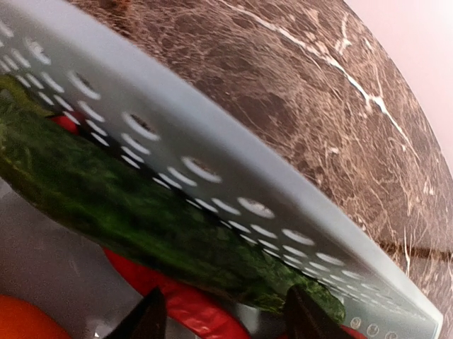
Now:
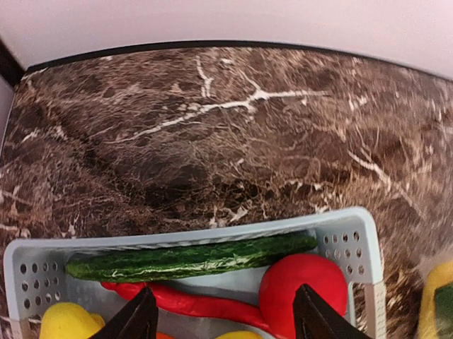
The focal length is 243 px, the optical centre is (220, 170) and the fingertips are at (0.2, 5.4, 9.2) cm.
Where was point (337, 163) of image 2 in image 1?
[394, 232]
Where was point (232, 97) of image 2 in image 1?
[359, 78]
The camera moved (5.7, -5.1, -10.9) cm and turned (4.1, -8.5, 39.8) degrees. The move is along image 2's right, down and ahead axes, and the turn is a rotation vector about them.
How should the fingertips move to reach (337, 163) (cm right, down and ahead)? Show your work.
Match in image 1: (394, 232)
Lens distortion: too large to triangulate
Estimated depth: about 27.0 cm
Right of the camera: about 14.1 cm
Down from the camera: about -0.8 cm
Offset = (right, down, depth) - fingertips = (14.1, -0.8, 27.0) - (0.2, 5.4, 9.2) = (13.9, -6.2, 17.8) cm
Is that point where the fingertips would close? no
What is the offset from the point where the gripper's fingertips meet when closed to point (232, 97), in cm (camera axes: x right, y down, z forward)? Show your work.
Match in image 1: (359, 78)
Lens distortion: too large to triangulate
Estimated depth: about 28.3 cm
Right of the camera: about 1.4 cm
Down from the camera: about -8.8 cm
Offset = (right, down, depth) - fingertips = (1.4, -8.8, 28.3) - (0.2, 5.4, 9.2) = (1.2, -14.2, 19.1) cm
Is that point where the fingertips would close? no
